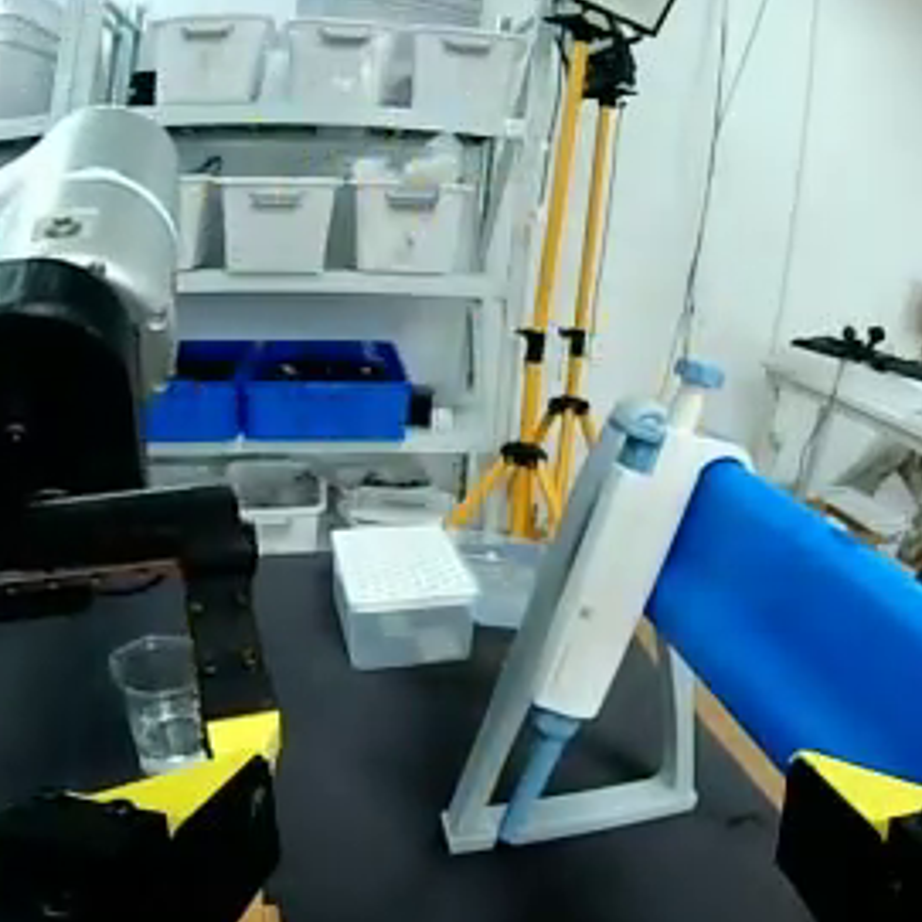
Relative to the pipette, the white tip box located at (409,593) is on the left in the image.
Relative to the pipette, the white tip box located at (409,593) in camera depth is farther.
